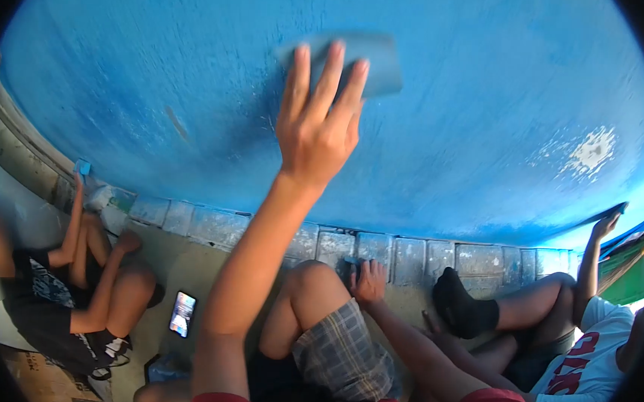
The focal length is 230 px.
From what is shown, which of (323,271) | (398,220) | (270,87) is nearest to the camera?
(270,87)

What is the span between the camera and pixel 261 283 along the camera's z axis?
0.26m

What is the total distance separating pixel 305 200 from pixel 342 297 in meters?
0.30

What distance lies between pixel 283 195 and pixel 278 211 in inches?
0.72

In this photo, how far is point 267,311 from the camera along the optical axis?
49.1cm

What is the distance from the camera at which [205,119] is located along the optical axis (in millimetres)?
306

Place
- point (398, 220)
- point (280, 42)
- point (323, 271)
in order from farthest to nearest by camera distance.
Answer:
1. point (398, 220)
2. point (323, 271)
3. point (280, 42)

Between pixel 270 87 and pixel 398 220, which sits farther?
pixel 398 220

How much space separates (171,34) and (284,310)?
53.2 cm

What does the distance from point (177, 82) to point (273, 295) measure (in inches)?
18.46

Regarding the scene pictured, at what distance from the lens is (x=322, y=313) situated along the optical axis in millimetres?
432

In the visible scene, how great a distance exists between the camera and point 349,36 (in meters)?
0.16

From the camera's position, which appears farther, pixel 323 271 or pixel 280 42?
pixel 323 271

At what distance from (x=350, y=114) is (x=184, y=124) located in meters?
0.28

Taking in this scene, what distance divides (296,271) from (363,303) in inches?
7.23

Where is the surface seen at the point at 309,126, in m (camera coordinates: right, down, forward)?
(-0.012, -0.068, 0.203)

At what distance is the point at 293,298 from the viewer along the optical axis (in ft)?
1.51

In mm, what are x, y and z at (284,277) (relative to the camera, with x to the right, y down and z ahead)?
(-84, 173, 499)

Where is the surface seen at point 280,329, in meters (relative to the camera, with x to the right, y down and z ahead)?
(-0.090, 0.285, 0.449)

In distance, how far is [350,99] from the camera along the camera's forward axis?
0.20 m

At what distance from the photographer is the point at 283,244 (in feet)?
0.86

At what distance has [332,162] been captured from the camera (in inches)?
8.78
